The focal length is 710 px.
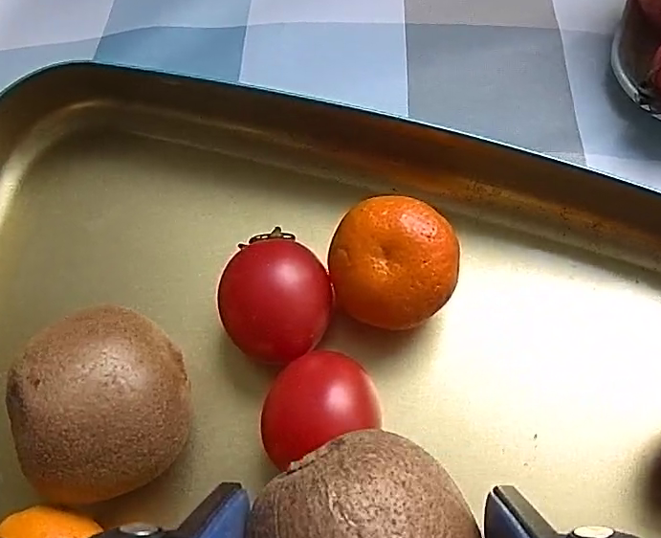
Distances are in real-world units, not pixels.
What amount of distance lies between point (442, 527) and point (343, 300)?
0.095 m

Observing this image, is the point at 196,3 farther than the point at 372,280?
Yes

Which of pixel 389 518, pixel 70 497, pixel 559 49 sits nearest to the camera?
pixel 389 518

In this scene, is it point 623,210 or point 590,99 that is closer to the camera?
point 623,210

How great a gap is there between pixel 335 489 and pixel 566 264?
0.450ft

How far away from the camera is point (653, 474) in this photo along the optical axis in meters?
0.202

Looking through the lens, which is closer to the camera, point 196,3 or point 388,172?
point 388,172

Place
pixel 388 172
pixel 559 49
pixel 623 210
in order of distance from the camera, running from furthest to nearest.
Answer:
pixel 559 49
pixel 388 172
pixel 623 210

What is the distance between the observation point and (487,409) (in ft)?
0.707

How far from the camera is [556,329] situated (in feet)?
0.732

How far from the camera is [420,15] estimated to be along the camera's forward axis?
28.3 centimetres

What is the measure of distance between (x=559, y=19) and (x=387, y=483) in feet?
0.748

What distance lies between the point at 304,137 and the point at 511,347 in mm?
99

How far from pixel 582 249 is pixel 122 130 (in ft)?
0.561

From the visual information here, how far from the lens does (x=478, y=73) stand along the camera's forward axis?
0.269 meters

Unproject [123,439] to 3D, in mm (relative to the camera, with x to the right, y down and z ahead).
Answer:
(-56, 45, 184)

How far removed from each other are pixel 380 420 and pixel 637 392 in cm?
8.6

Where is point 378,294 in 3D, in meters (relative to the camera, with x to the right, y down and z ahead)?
(0.014, 0.007, 0.203)

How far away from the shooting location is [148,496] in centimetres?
21.2

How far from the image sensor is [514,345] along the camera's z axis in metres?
0.222

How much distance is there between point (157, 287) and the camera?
237 mm

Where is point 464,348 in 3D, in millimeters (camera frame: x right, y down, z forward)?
(42, 25, 223)

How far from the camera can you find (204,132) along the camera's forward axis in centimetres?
25.2
